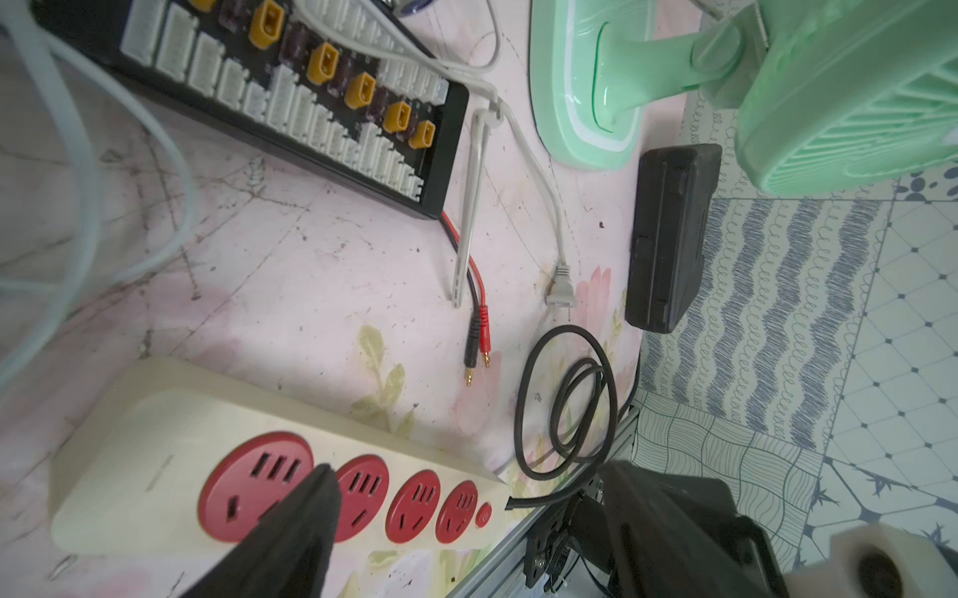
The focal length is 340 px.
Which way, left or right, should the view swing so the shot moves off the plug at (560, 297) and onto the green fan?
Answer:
right
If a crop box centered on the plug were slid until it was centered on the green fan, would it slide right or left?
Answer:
right
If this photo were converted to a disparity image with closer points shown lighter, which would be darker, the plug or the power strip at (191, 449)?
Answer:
the plug
